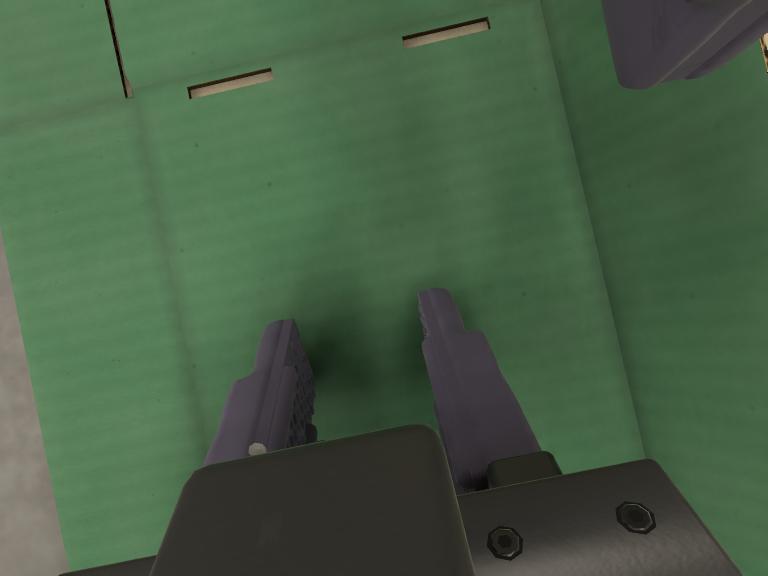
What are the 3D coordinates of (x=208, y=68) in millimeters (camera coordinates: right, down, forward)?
(-65, -81, 168)

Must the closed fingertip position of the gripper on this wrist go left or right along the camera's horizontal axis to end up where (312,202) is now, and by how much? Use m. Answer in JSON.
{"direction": "left", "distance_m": 0.019}

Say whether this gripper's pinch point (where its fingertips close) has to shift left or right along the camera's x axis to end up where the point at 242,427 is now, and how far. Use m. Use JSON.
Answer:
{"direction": "left", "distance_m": 0.026}

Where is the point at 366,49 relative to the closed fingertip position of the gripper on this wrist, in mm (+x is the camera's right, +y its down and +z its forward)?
(0, -104, 9)

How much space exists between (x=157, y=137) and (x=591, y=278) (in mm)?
166

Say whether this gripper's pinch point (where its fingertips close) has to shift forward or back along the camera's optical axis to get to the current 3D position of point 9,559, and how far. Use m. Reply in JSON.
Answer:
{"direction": "forward", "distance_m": 0.885}

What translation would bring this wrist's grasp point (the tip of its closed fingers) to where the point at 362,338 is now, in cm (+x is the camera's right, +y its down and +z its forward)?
(-0.1, 0.1, 0.7)

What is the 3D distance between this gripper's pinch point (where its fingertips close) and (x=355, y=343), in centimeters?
0.8

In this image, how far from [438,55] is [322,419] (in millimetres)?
138

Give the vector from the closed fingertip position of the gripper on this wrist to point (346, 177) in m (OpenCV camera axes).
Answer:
(-0.007, -0.057, 0.008)

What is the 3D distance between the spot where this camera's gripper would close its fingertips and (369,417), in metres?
0.030

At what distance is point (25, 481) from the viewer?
3.425ft

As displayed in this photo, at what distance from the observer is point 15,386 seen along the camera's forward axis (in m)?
1.049

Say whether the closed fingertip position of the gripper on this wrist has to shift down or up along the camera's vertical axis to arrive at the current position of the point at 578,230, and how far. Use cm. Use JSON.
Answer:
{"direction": "up", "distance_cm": 3.8}

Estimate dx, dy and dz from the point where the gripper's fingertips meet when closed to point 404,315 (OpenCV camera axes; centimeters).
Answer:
(1.4, -0.7, 0.6)

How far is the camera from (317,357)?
0.539 feet

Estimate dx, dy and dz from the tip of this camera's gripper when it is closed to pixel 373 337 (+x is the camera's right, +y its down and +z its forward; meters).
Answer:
(0.003, 0.000, 0.007)

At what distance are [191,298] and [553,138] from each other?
0.143 m

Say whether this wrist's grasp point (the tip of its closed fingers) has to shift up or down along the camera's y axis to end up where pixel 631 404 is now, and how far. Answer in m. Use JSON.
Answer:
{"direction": "down", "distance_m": 0.024}

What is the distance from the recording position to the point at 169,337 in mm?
166
